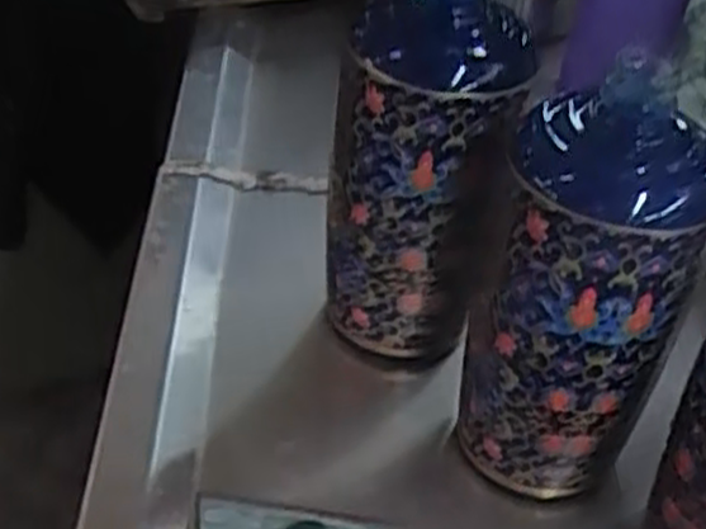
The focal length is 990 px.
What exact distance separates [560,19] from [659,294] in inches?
19.16

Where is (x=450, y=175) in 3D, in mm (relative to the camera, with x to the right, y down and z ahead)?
(41, -37, 415)

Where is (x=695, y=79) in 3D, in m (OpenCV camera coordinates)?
(0.237, -0.128, 0.679)

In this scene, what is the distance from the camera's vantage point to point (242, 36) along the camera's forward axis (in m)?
0.748

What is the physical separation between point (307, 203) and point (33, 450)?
741mm

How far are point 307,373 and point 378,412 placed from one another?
4.4 centimetres

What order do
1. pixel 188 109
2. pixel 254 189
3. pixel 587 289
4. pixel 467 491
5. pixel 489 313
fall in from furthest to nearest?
pixel 188 109 → pixel 254 189 → pixel 467 491 → pixel 489 313 → pixel 587 289

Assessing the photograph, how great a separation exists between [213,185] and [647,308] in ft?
1.009

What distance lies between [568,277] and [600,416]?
0.071m

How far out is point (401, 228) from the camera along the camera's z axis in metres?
0.434

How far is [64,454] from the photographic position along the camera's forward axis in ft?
3.858

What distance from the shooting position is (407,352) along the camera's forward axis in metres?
0.482

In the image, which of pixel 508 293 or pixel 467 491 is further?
pixel 467 491

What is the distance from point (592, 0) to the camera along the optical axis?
65.7 centimetres

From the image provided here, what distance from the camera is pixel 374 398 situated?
492 mm

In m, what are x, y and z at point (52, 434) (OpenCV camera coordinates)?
(-0.357, 0.203, 1.205)

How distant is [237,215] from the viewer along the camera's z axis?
24.13 inches

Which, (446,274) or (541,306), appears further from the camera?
(446,274)

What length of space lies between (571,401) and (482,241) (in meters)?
0.088

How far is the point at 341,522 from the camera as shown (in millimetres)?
407

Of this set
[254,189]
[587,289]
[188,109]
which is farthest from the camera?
[188,109]

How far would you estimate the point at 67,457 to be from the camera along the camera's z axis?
3.828 feet

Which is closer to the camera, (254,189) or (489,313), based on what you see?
(489,313)
